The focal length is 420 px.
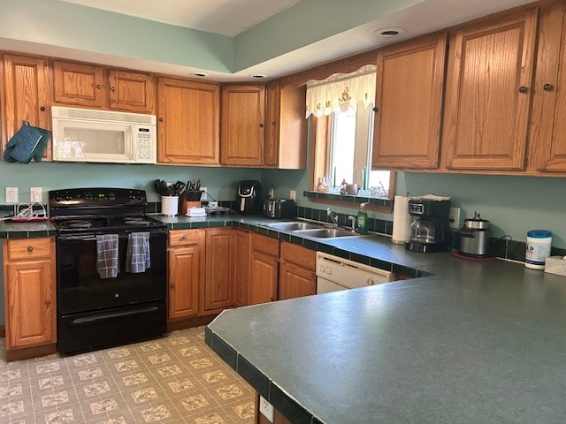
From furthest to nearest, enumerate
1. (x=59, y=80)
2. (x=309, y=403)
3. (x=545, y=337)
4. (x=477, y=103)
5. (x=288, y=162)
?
(x=288, y=162), (x=59, y=80), (x=477, y=103), (x=545, y=337), (x=309, y=403)

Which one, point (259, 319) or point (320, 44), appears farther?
point (320, 44)

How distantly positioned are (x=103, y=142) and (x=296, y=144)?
1.61 m

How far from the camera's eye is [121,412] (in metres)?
2.27

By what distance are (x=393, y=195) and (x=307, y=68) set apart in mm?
1215

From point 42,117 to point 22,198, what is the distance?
0.69 metres

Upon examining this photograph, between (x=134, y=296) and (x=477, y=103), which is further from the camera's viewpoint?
(x=134, y=296)

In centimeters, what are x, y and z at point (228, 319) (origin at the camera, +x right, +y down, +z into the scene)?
(-17, 33, 130)

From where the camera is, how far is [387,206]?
2.99 meters

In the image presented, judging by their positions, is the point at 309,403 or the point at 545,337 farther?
the point at 545,337

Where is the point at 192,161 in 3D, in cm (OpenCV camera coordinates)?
(-81, -45, 375)

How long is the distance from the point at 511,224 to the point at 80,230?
273 centimetres

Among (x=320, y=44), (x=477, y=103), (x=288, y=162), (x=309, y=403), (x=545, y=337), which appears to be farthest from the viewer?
(x=288, y=162)

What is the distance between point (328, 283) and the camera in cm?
259

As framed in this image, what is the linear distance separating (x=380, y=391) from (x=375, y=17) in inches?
74.3

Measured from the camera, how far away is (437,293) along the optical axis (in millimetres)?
1625

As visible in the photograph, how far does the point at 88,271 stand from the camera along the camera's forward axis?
298 cm

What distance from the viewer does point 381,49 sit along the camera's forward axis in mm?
2611

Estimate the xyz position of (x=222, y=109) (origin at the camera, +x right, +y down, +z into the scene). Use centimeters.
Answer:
(-55, -94, 386)

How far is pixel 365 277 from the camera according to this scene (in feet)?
7.55

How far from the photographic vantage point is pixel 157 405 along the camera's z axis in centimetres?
235

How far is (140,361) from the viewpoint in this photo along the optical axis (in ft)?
9.45

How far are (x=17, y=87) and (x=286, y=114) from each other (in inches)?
80.7
